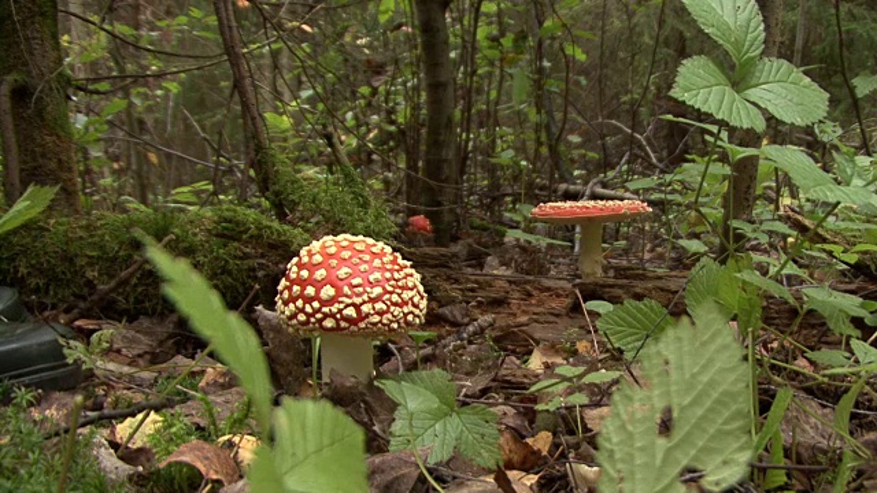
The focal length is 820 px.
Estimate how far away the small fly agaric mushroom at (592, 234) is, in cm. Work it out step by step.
Opposite edges: (530, 212), (652, 211)
Actual size ≈ 11.9 cm
Size in pixels = √((652 - 530)² + (212 - 211)²) = 122 px
Distance from the camera = focal length × actual size / size in pixels = 820 × 11.9 / 122 = 80.0 cm
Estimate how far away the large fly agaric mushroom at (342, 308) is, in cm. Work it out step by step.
Opposite edges: (421, 276), (322, 376)
Actual size ≈ 8.3 cm
Size in pixels = √((421 - 322)² + (376 - 276)²) = 141 px
Distance from the camera = focal length × actual size / size in pixels = 820 × 8.3 / 141 = 48.3 cm
